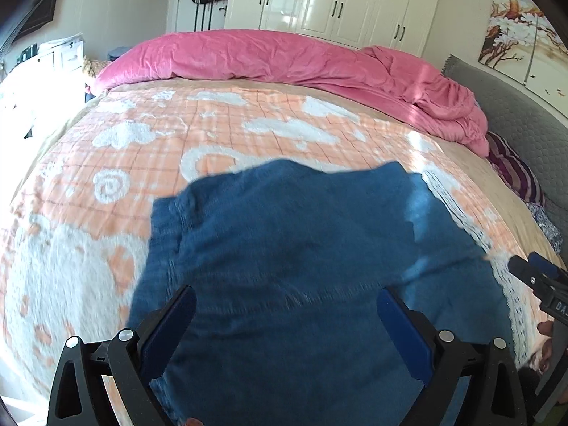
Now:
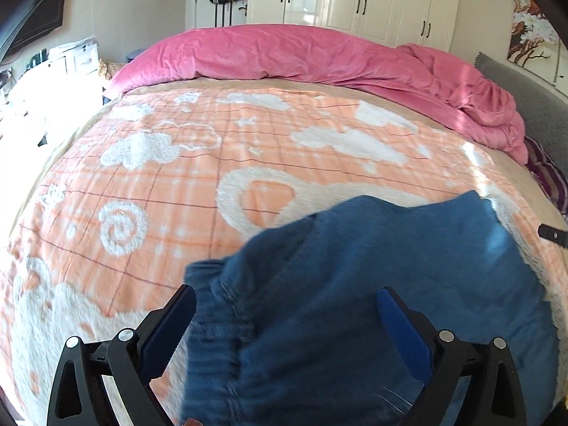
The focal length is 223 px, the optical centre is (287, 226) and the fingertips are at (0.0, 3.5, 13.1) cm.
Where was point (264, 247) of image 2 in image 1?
[203, 185]
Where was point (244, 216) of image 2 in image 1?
[197, 175]
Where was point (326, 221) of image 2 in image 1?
[247, 171]
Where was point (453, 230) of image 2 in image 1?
[369, 189]
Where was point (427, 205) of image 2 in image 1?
[347, 172]
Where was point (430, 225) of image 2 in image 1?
[347, 184]
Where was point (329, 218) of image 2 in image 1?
[251, 171]
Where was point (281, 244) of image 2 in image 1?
[215, 184]
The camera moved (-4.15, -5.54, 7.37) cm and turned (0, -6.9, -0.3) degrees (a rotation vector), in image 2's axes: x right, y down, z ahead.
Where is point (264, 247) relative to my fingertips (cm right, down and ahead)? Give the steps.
In image 1: (203, 185)
Lens distortion: too large to triangulate
Depth by eye ≈ 13.7 cm
Right of the camera = (x − centre x) × depth / focal length = (264 − 287) × 13.7 / 223 = -1.4 cm
Down from the camera = (y − centre y) × depth / focal length = (247 − 226) × 13.7 / 223 = 1.3 cm
From the fingertips = (right, down, depth) − fingertips = (-1.4, 1.3, 13.7) − (0.0, 3.5, 13.1) = (-1.4, -2.2, 0.6) cm
Between the fingers? no
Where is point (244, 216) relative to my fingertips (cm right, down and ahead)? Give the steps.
In image 1: (197, 175)
Lens distortion: too large to triangulate
Depth by eye ≈ 19.5 cm
Right of the camera = (x − centre x) × depth / focal length = (244 − 287) × 19.5 / 223 = -3.8 cm
Down from the camera = (y − centre y) × depth / focal length = (216 − 226) × 19.5 / 223 = -0.9 cm
From the fingertips = (right, down, depth) − fingertips = (-3.8, -0.9, 19.5) − (0.0, 3.5, 13.1) = (-3.8, -4.4, 6.4) cm
Between the fingers? no
